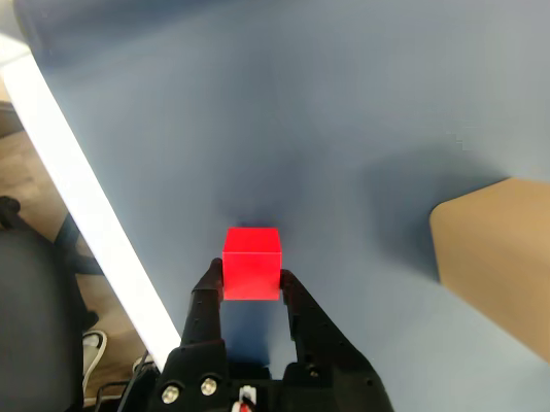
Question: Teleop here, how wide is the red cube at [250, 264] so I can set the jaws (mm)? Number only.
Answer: 32

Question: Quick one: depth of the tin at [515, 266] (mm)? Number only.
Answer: 129

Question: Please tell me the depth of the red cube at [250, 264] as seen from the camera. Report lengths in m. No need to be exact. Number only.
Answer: 0.14

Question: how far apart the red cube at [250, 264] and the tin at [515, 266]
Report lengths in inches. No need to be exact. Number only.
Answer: 5

